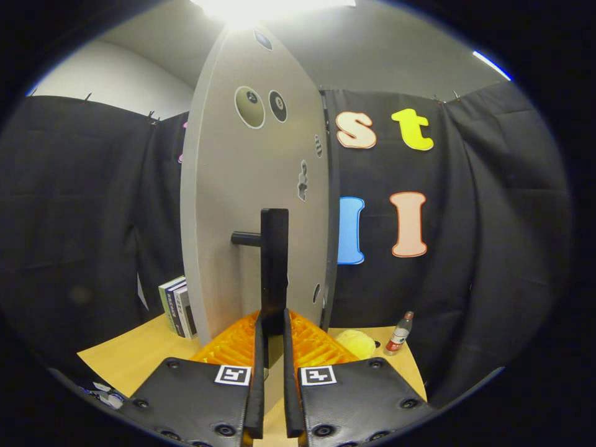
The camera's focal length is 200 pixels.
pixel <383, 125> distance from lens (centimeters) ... 77
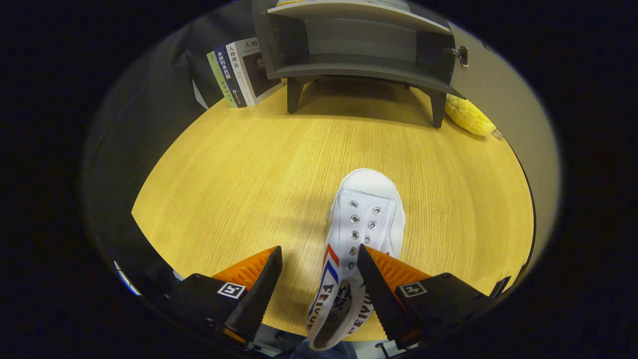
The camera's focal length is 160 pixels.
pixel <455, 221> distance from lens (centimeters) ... 18
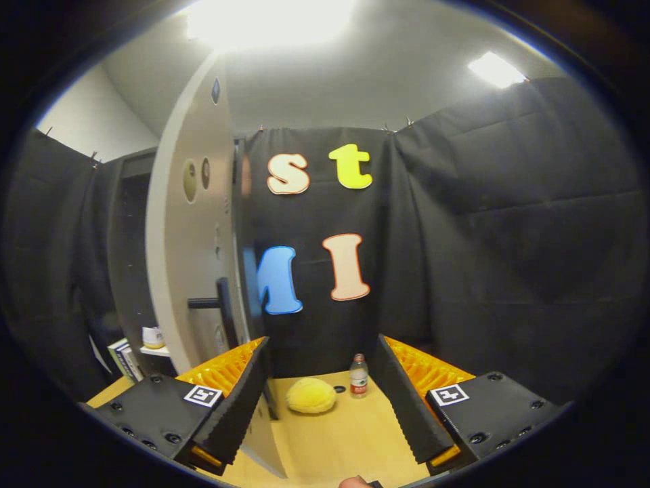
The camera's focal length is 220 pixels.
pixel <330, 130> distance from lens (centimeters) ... 111
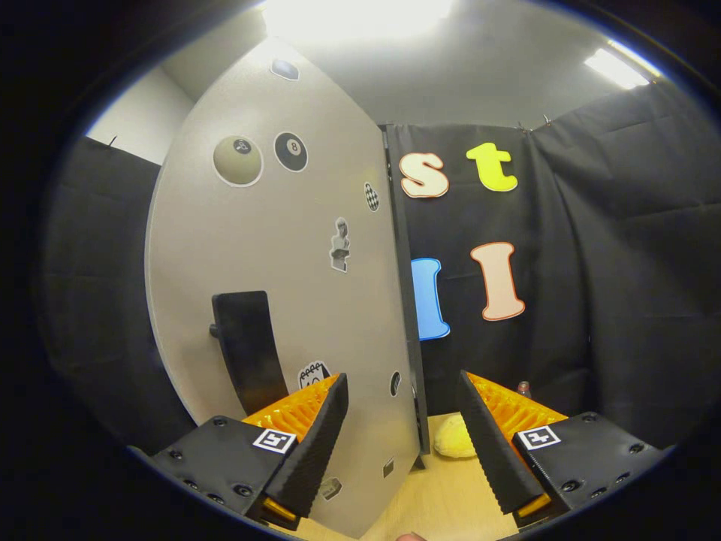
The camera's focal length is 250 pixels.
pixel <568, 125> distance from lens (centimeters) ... 59
